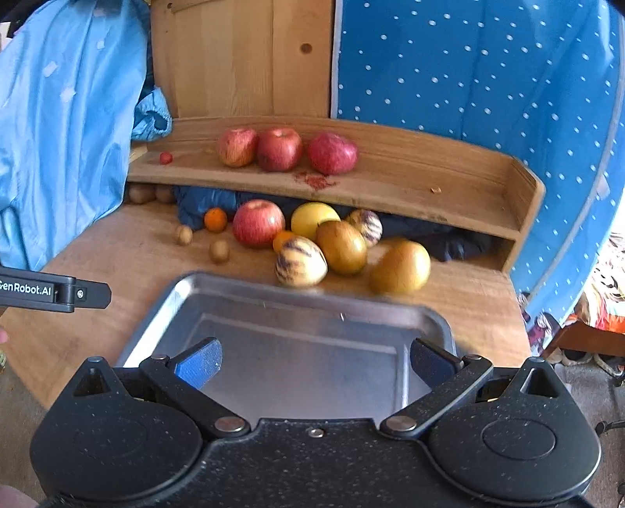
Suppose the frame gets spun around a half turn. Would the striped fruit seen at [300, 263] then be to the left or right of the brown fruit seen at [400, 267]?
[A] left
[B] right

[B]

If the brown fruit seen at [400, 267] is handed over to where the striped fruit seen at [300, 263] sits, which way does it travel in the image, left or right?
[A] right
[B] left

[B]

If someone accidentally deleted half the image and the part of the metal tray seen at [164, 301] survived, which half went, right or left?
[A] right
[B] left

[A]

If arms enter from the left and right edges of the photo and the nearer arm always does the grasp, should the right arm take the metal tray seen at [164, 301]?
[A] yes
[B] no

[B]

